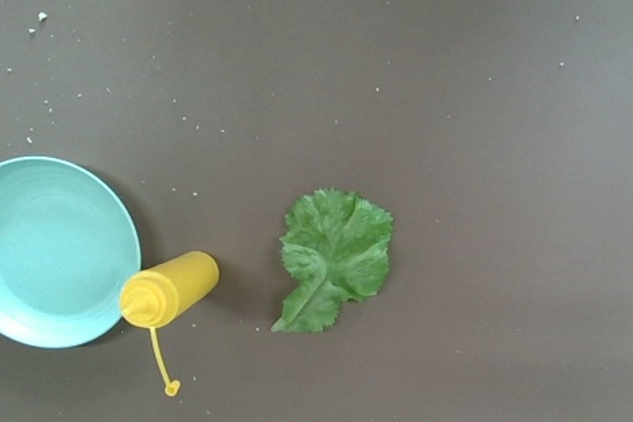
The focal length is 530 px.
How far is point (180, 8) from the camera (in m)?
0.519
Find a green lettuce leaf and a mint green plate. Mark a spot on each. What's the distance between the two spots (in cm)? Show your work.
Green lettuce leaf: pixel (335, 259), depth ≈ 54.8 cm
Mint green plate: pixel (42, 252), depth ≈ 55.5 cm
Difference across the image ≈ 31.1 cm
Depth difference = 55.5 − 54.8 = 0.7 cm
Straight-line distance = √(difference across the image² + depth difference²) = √(31.1² + 0.7²) = 31.1 cm
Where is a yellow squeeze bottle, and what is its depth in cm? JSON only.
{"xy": [168, 289], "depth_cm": 42.2}
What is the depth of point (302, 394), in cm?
58.4
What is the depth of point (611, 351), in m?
0.573
